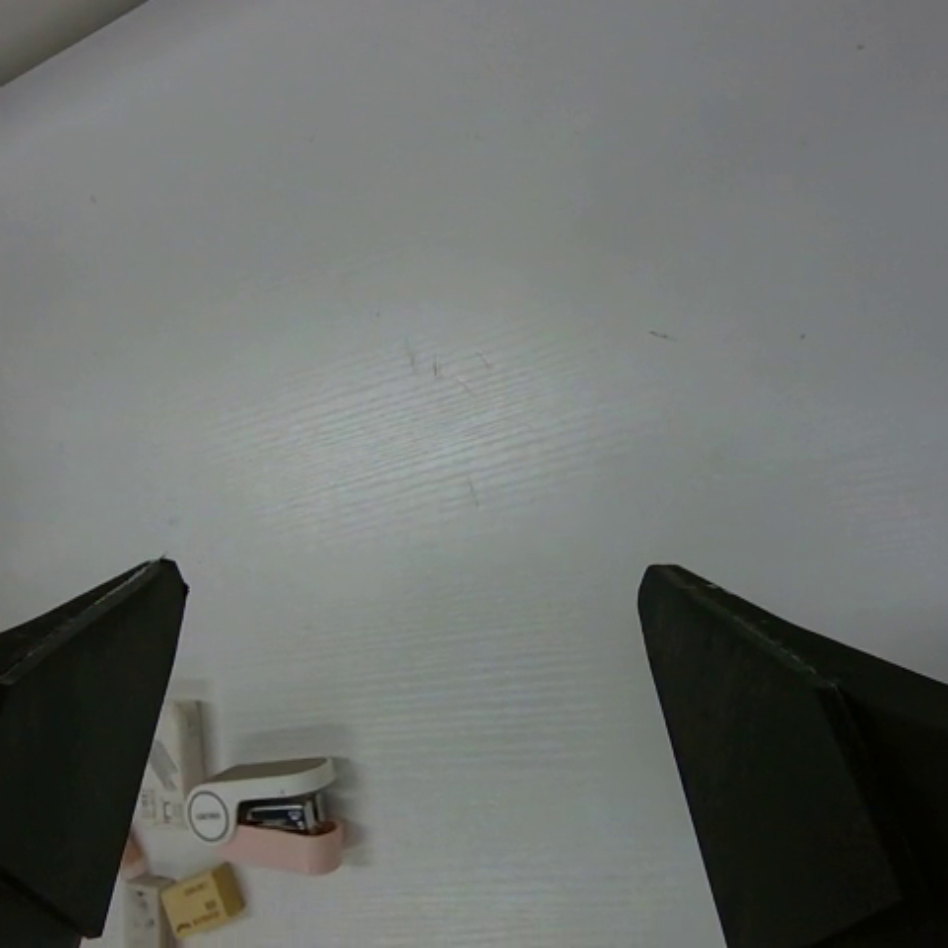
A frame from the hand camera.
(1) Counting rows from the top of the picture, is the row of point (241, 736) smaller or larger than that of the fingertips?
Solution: The row number is larger for point (241, 736).
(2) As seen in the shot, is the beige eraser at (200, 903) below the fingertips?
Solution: Yes.
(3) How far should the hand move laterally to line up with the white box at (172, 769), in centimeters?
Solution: Roughly 10.4 centimeters left.
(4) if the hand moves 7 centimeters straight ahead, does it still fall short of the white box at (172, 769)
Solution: No.
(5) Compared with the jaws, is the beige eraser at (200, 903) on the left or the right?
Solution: Looks like left.
